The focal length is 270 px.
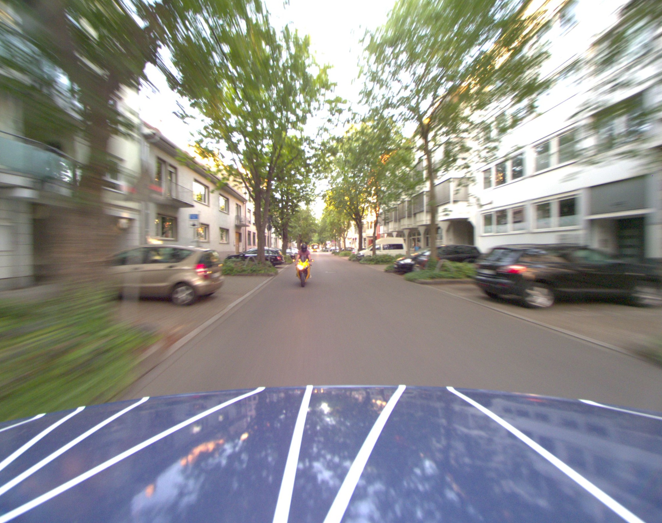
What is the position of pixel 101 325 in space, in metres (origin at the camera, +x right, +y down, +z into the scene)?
(-2.82, 0.78, 3.15)

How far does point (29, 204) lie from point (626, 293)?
16520mm

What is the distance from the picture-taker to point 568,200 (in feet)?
41.9

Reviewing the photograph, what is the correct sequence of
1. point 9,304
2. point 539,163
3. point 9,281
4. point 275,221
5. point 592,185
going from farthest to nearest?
point 275,221 > point 539,163 > point 592,185 > point 9,281 > point 9,304

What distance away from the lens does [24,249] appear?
7576 millimetres

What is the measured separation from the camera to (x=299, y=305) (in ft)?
25.8

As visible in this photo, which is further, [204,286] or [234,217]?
[234,217]

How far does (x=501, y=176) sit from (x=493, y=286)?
1410 cm

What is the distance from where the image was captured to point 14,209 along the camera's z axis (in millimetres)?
7150

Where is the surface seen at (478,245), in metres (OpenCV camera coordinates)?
(9.77, -1.12, 19.28)

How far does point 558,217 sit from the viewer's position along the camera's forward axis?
1489cm

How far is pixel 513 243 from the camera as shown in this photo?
16038mm

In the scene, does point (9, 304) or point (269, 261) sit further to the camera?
point (269, 261)

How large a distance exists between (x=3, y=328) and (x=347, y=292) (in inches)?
323

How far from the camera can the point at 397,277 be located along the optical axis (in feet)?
49.2

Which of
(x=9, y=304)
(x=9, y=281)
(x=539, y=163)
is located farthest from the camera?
(x=539, y=163)

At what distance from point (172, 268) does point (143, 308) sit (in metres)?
1.46

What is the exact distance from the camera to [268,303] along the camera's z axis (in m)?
8.24

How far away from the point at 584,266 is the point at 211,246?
2271cm

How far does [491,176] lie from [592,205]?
303 inches

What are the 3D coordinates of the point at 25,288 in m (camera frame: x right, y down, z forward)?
(-9.31, 0.84, 7.61)

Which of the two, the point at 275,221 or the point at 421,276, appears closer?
the point at 421,276

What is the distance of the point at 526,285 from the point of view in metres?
7.13
